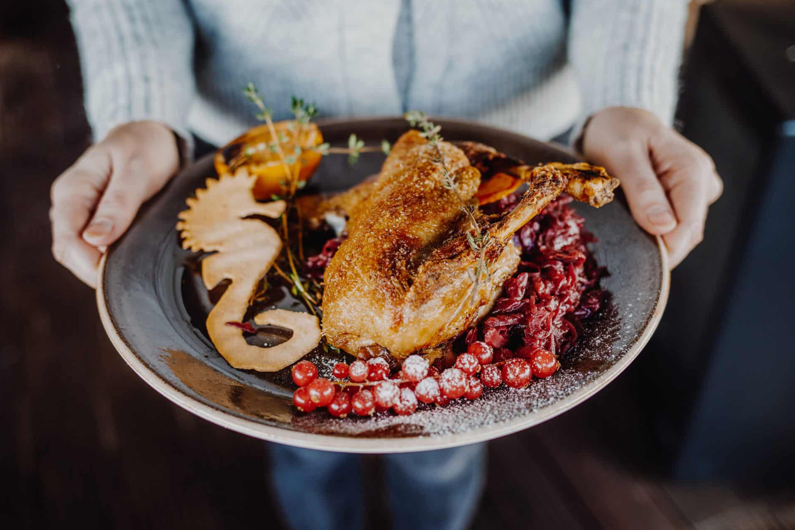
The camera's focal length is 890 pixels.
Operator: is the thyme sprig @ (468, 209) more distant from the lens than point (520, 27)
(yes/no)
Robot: No.
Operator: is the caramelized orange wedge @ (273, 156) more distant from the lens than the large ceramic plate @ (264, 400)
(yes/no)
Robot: Yes.
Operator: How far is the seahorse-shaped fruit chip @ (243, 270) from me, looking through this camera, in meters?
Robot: 0.477
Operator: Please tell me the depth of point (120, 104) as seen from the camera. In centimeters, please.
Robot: 58.5
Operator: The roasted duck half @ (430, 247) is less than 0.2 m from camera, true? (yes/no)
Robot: No.
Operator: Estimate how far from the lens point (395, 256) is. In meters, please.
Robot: 0.432
